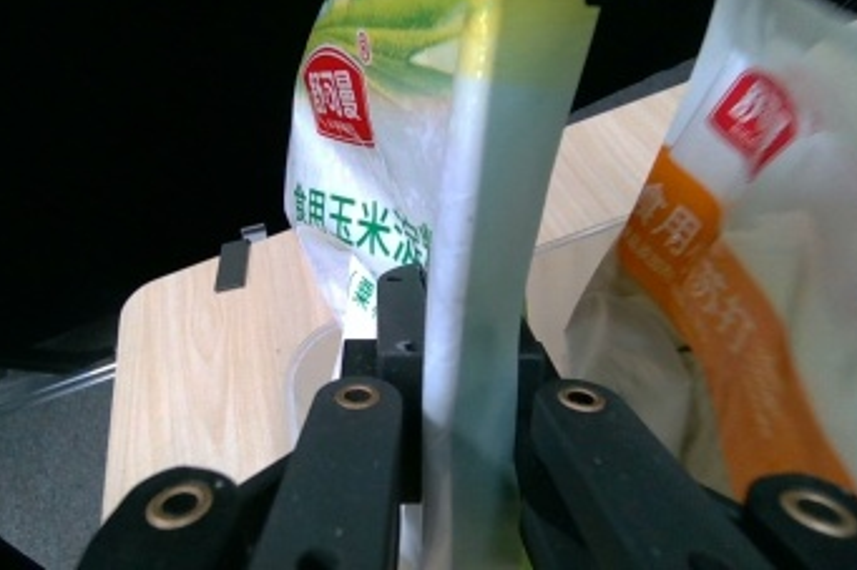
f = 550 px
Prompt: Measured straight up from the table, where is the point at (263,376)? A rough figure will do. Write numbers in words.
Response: Zero centimetres.

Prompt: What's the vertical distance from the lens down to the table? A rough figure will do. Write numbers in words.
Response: Twenty-six centimetres.

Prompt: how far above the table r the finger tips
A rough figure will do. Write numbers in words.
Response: Seventeen centimetres.

